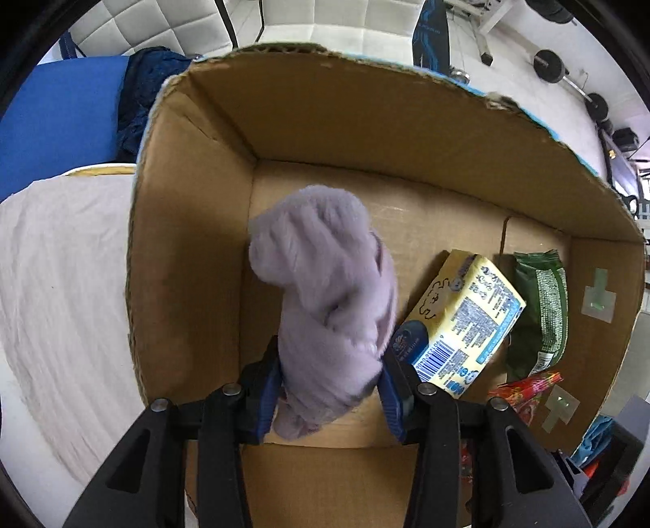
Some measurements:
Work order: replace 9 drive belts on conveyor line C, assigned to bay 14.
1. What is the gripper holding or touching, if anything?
A soft, light purple cloth, it seems
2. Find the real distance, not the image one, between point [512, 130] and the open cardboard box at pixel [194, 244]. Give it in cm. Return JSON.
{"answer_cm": 13.3}
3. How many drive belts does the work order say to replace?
9 drive belts
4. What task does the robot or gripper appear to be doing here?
It seems to be putting items into a cardboard box or taking them out.
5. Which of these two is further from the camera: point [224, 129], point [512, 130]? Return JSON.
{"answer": "point [224, 129]"}
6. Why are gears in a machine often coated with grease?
Grease reduces friction and wear between the gear teeth.
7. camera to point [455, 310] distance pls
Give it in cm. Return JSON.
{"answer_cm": 13.0}
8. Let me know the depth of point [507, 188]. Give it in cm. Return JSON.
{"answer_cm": 12.1}
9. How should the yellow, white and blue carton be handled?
Grip its sides gently without crushing it
